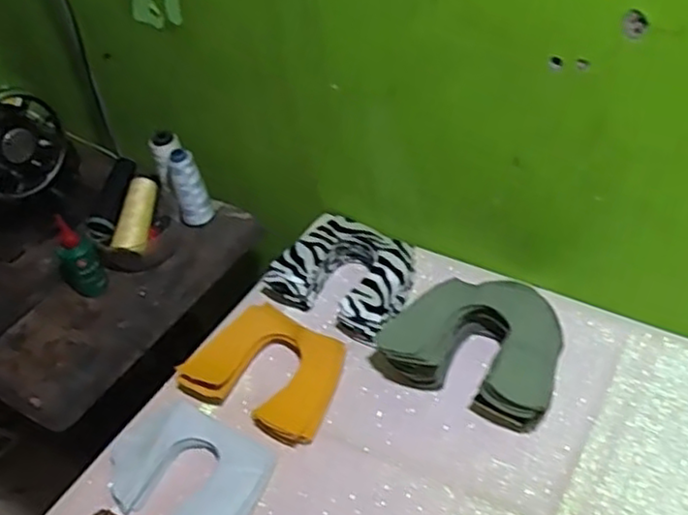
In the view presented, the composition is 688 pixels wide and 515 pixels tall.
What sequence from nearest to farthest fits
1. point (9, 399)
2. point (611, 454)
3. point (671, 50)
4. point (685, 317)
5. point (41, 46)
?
1. point (671, 50)
2. point (611, 454)
3. point (685, 317)
4. point (9, 399)
5. point (41, 46)

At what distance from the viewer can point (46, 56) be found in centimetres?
113.1

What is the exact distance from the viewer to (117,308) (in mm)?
877

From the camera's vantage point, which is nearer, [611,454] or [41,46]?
[611,454]

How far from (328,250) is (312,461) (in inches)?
10.27

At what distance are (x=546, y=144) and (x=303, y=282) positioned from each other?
31.2 cm

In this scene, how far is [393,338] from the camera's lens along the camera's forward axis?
72.5 centimetres

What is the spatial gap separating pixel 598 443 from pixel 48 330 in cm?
65.6

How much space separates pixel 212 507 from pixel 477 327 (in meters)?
0.34

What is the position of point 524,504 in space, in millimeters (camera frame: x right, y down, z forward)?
(166, 228, 623)

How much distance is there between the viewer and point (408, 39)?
69.6cm

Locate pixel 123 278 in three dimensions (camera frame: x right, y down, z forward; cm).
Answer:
(-29.3, 2.8, 90.0)

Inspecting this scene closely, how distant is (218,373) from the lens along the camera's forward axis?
74.5 centimetres

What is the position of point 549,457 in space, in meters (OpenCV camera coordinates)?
(0.198, 0.192, 0.651)

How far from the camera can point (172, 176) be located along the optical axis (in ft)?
3.06

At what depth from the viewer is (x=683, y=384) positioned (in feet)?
2.29

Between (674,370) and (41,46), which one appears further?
(41,46)

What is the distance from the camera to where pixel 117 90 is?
3.477 ft

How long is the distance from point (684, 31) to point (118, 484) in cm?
64.9

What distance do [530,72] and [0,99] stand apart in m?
0.63

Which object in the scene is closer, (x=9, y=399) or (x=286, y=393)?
(x=286, y=393)

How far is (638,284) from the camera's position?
2.410 ft

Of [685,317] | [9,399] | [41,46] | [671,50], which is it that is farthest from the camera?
[41,46]
